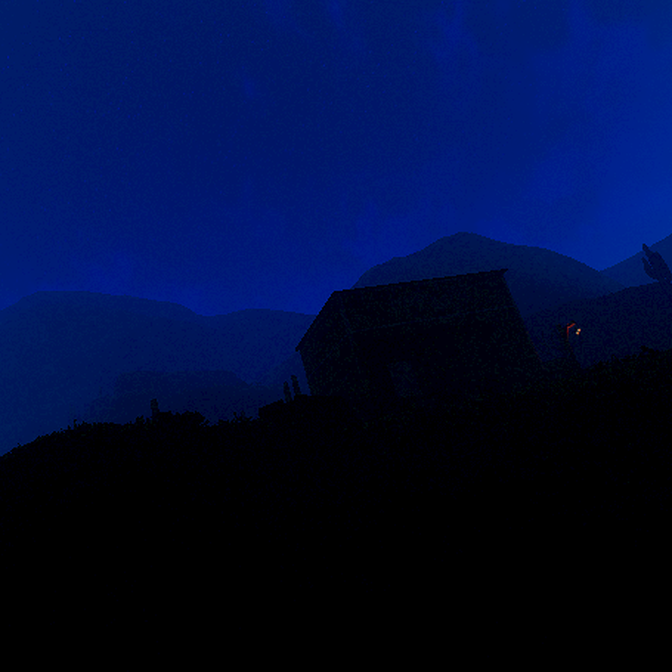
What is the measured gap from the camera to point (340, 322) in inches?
935

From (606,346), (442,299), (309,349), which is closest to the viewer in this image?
(442,299)

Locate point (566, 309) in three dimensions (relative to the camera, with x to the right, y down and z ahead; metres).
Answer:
(19.58, -2.32, 42.30)

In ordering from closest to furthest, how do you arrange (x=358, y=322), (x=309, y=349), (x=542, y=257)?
(x=358, y=322)
(x=309, y=349)
(x=542, y=257)

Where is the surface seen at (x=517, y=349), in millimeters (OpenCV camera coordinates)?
(9408, 675, 25678)

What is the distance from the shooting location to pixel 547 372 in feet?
72.8

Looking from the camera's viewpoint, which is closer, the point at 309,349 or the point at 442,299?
the point at 442,299

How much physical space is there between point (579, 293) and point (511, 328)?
3402 cm

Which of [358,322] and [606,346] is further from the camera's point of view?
[606,346]

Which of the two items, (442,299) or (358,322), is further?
(442,299)

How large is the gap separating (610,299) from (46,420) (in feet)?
266

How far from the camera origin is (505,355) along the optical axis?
2531 cm

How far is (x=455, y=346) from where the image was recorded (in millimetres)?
24546

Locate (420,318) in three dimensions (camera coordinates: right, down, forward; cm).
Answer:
(421, -92, 2456)

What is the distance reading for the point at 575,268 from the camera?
6586cm

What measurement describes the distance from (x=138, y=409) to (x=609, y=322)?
47423 mm

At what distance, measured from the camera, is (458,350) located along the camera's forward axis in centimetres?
2452

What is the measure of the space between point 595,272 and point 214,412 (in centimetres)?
5331

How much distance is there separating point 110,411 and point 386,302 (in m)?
46.5

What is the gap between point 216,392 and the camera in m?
53.4

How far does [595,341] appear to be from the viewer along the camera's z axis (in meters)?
38.6

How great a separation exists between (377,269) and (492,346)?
5628 cm

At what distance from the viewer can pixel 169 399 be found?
5365 centimetres
